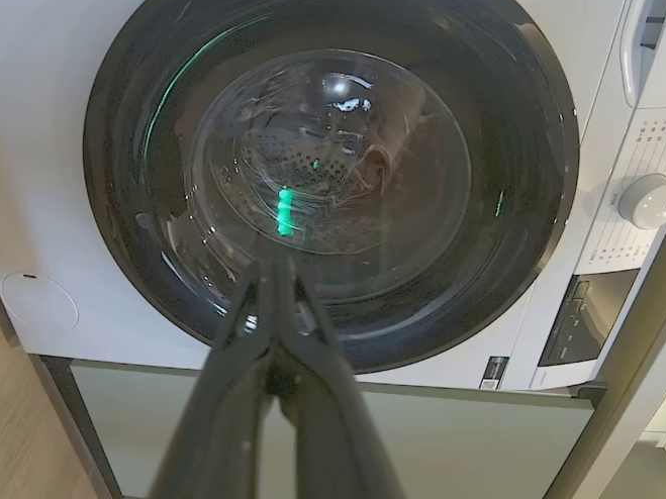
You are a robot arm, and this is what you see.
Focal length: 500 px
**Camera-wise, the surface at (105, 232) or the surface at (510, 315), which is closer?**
The surface at (105, 232) is in front.

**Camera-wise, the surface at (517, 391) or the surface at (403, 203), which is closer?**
The surface at (403, 203) is in front.

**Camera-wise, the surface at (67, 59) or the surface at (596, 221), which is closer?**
The surface at (67, 59) is in front.

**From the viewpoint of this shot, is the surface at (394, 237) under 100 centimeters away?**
Yes.

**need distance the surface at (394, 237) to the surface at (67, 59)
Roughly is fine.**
The distance is about 38 centimeters.

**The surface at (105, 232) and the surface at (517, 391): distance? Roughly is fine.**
Estimated: 56 centimeters.

